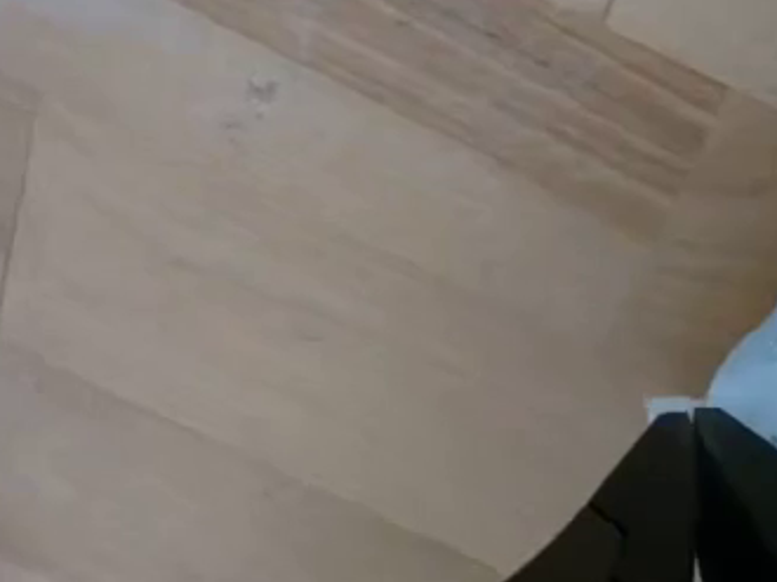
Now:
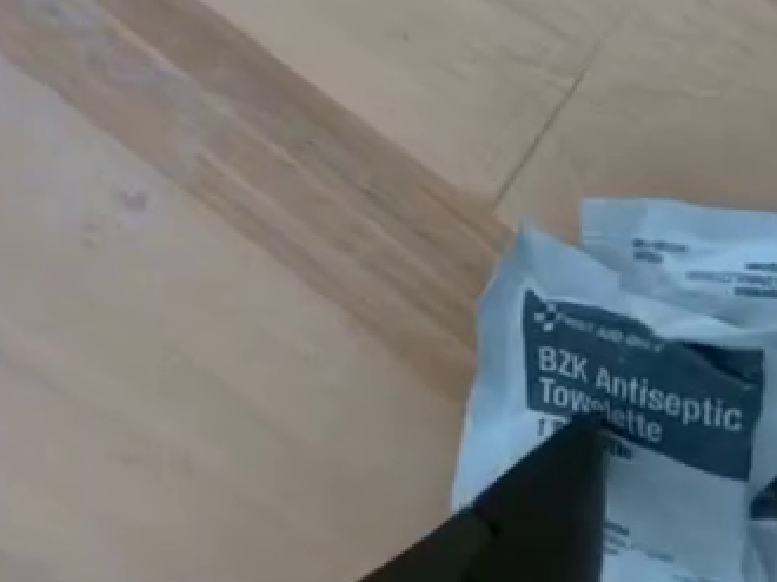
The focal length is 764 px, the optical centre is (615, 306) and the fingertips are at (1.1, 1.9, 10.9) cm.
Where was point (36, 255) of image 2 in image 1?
[189, 161]
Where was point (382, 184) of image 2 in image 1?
[497, 21]
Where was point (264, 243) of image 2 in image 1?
[393, 104]
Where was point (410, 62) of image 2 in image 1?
out of view
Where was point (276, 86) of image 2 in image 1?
out of view
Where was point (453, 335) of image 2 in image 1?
[589, 156]
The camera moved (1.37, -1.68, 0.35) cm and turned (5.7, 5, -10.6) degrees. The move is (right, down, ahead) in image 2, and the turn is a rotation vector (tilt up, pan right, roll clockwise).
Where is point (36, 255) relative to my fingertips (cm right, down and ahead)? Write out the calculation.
In image 1: (189, 161)
Lens distortion: small
With the camera's turn undone = (189, 161) rotated by (-5.7, -5, 10.6) degrees = (136, 148)
Disparity in y = 148 - 255 = -107 px
Pixels from centre = 148 - 306 = -158 px
Depth = (focal length · move down - pixels from centre · move ahead) / disparity = (764 · (-1.68) - (-158) · 0.35) / (-107) = (-1283.52 - (-55.3)) / (-107) = -1228.22 / (-107) = 11.5 cm
Right of the camera ≈ -8.9 cm
Down from the camera ≈ -0.8 cm
Offset = (right, down, depth) - fingertips = (-8.9, -0.8, 11.5) - (1.1, 1.9, 10.9) = (-10.0, -2.7, 0.6) cm
Between the fingers? no
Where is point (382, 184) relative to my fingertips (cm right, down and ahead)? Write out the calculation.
In image 1: (497, 21)
Lens distortion: small
With the camera's turn undone = (497, 21) rotated by (-5.7, -5, 10.6) degrees = (480, 79)
Disparity in y = 79 - 184 = -105 px
Pixels from centre = 79 - 306 = -227 px
Depth = (focal length · move down - pixels from centre · move ahead) / disparity = (764 · (-1.68) - (-227) · 0.35) / (-105) = (-1283.52 - (-79.45)) / (-105) = -1204.07 / (-105) = 11.5 cm
Right of the camera = (x - centre x) · depth / focal length = (382 - 615) · 11.5 / 764 = -3.5 cm
Down from the camera = (y - centre y) · depth / focal length = (184 - 306) · 11.5 / 764 = -1.8 cm
Offset = (right, down, depth) - fingertips = (-3.5, -1.8, 11.5) - (1.1, 1.9, 10.9) = (-4.6, -3.7, 0.6) cm
Between the fingers? no
